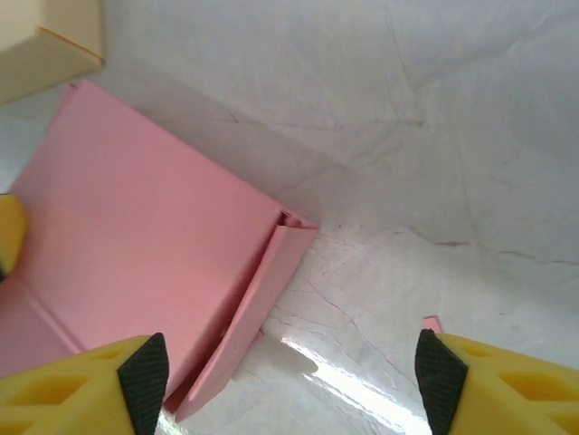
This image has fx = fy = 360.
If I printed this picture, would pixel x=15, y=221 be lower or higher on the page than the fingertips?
higher

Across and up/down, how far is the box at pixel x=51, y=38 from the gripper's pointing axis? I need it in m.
0.143 meters to the left and 0.076 meters up

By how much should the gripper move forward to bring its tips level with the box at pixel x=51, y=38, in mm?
169 millimeters

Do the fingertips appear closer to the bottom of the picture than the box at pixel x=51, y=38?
yes

